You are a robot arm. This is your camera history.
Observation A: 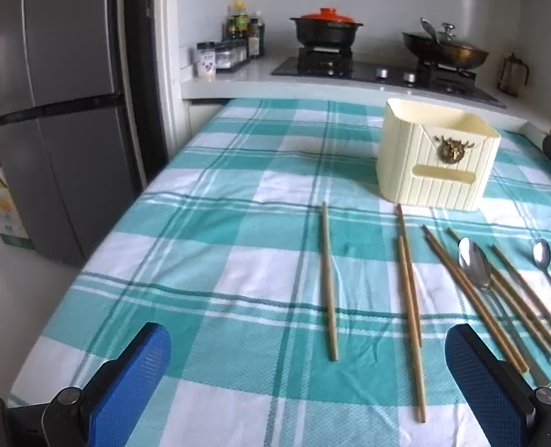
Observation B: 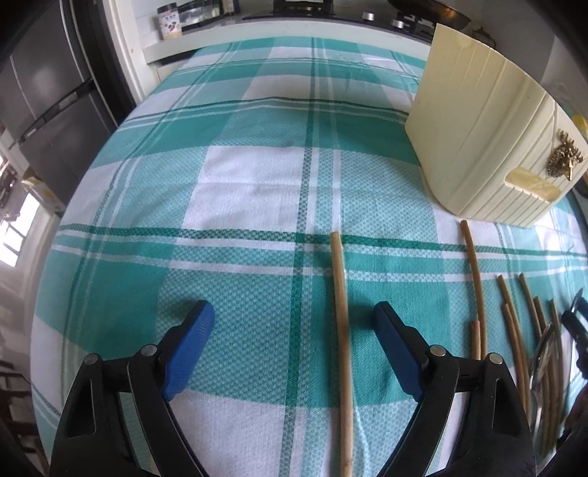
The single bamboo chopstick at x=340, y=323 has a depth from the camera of 11.0 cm.
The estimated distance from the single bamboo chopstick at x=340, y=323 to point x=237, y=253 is 7.0 cm.
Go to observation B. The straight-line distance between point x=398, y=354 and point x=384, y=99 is 27.4 cm.
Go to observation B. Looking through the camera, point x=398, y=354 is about 7.7 cm away.
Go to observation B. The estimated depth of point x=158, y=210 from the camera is 14.6 cm.
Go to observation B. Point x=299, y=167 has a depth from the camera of 16.1 cm.
